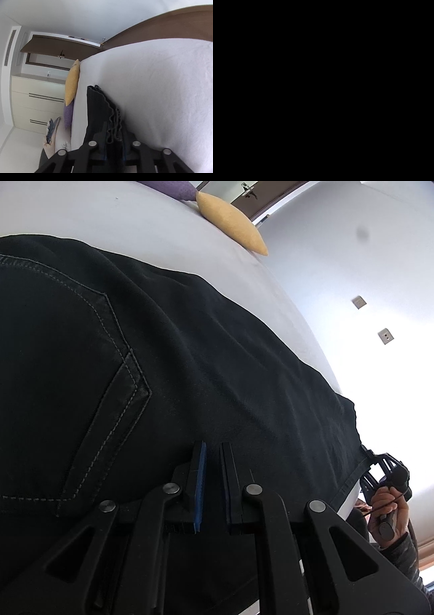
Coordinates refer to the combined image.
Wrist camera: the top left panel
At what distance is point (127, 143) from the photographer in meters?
0.07

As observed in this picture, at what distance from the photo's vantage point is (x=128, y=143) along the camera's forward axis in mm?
74

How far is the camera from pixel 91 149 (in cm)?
6.6

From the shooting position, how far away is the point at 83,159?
0.179 feet

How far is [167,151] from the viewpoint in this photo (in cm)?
5.7

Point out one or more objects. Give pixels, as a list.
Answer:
- pants (101, 109)
- purple cushion (68, 115)

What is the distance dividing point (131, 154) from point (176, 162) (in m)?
0.04

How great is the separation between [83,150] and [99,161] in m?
0.01

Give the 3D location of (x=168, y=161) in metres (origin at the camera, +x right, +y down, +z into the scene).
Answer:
(0.043, 0.052, 0.047)

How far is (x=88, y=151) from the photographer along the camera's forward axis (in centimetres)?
6.3

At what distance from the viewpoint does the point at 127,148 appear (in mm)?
69

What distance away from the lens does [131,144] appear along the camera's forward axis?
0.232 feet

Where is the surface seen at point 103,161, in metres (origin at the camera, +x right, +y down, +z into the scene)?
(-0.003, 0.055, 0.060)
